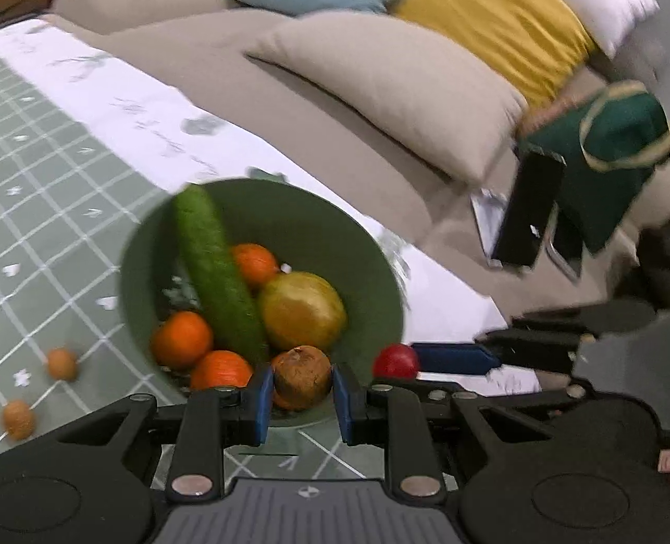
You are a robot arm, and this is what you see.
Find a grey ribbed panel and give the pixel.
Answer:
(306,521)
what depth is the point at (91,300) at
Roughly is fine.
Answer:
27 cm
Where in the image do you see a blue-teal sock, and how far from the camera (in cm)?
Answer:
not visible
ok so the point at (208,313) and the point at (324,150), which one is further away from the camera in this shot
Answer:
the point at (324,150)
